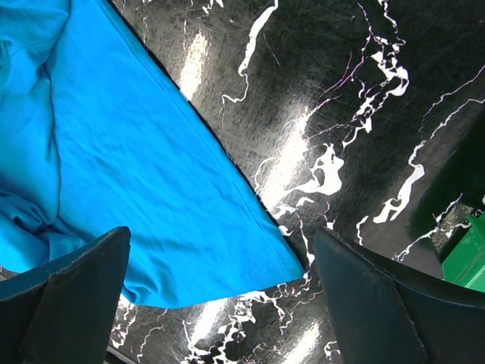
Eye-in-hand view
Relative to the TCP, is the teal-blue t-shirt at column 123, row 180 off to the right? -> no
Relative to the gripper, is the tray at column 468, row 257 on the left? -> no
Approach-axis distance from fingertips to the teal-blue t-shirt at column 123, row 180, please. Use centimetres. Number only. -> 12.8
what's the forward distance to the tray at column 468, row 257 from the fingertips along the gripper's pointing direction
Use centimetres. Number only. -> 1.3
